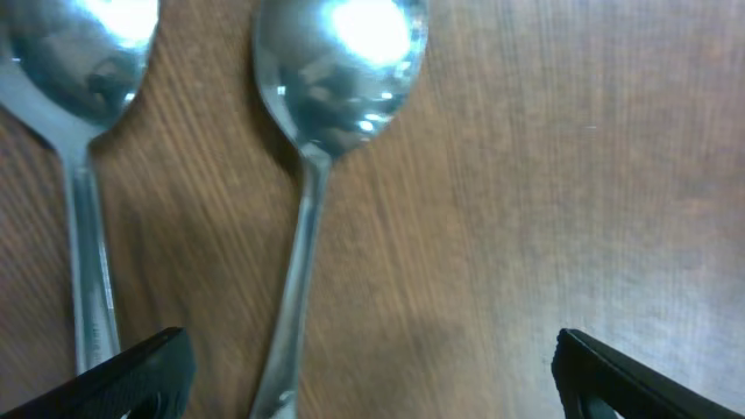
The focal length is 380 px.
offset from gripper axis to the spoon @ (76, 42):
Left 7.1 cm and up 7.0 cm.
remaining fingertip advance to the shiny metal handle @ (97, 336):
2.9 cm.
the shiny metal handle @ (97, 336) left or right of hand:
Left.
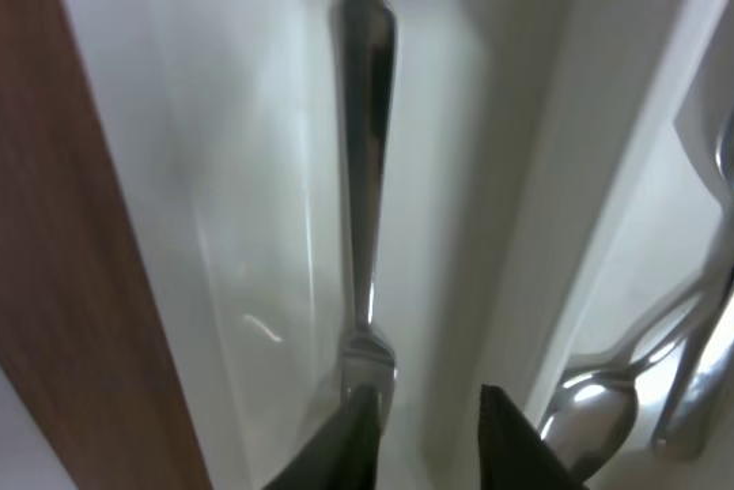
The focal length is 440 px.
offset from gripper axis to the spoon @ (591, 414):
Right 7.1 cm and down 7.2 cm.
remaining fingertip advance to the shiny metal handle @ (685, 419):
6.5 cm.
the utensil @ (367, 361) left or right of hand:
Left.
